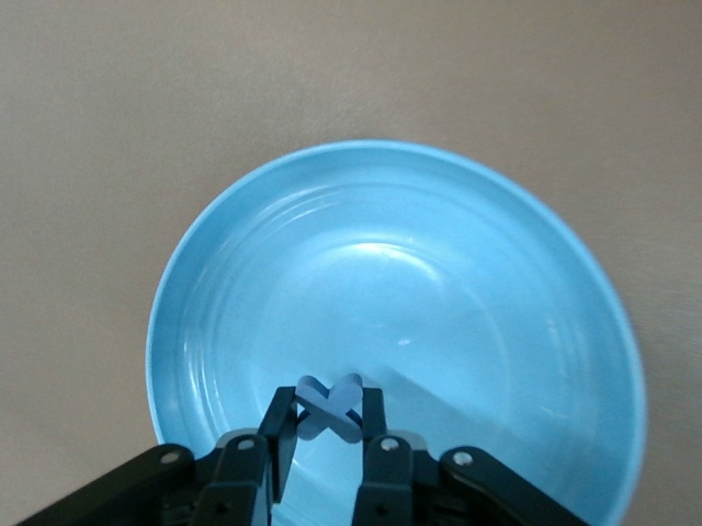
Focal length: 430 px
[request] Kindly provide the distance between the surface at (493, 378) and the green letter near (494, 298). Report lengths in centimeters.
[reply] Not in the image
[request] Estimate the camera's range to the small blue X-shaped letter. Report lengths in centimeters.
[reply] ~15.2 cm
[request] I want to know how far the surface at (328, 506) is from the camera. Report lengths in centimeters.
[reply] ~19.5 cm
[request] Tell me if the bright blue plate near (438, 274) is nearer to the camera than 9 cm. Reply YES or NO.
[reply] NO
